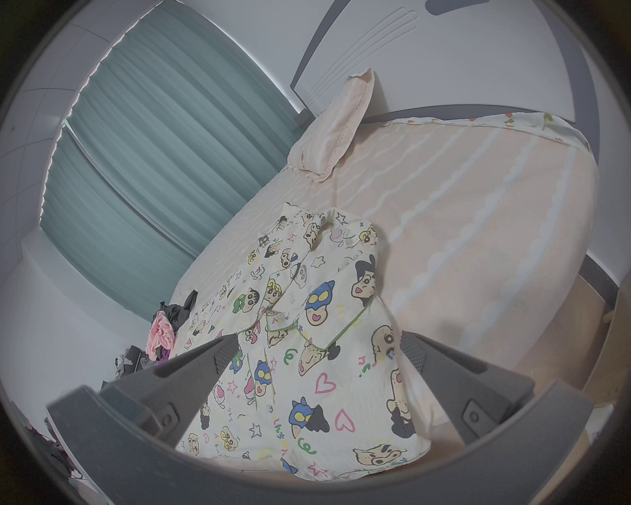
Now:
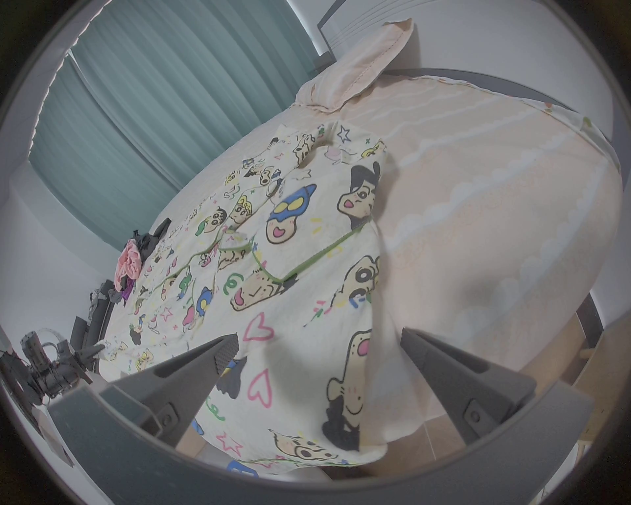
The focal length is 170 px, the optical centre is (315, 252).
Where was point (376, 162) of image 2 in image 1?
[371, 254]
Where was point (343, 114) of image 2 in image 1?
[334, 183]
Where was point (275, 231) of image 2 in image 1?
[314, 317]
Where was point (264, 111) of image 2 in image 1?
[260, 173]
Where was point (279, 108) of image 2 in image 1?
[273, 169]
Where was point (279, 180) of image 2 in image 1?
[298, 263]
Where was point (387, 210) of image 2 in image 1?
[385, 285]
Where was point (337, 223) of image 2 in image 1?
[353, 305]
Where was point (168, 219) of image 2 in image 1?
[194, 291]
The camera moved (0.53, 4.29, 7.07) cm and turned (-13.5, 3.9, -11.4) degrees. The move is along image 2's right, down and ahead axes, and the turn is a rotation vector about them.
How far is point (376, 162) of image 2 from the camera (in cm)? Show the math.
Match in image 1: (371, 254)
Lens distortion: too large to triangulate
Depth by eye: about 12.6 cm
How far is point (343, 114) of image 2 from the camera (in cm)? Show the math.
Match in image 1: (334, 183)
Lens distortion: too large to triangulate
Depth by eye: about 33.1 cm
